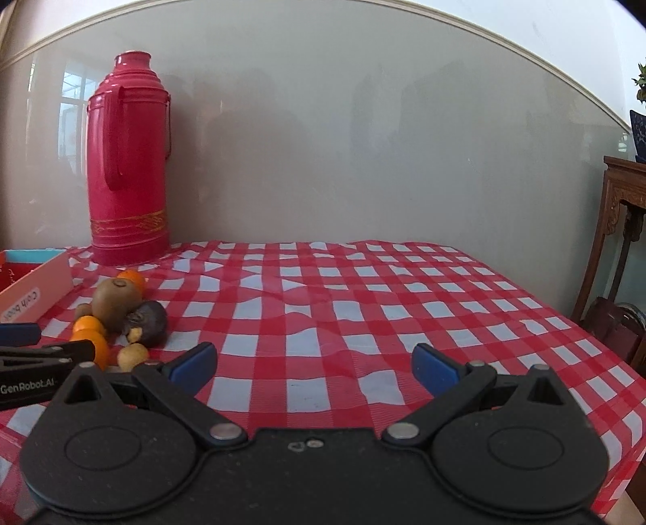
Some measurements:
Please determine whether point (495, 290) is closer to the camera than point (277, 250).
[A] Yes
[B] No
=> A
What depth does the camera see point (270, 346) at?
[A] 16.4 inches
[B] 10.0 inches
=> B
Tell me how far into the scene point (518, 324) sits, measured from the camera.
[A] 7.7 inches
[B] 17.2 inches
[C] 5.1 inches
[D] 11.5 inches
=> D
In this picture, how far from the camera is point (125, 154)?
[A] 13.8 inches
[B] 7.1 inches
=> A
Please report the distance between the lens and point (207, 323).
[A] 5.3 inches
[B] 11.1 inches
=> B
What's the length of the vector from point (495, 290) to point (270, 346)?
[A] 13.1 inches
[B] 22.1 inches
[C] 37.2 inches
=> A
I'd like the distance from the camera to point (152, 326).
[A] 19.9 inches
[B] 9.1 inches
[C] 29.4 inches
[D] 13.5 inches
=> B
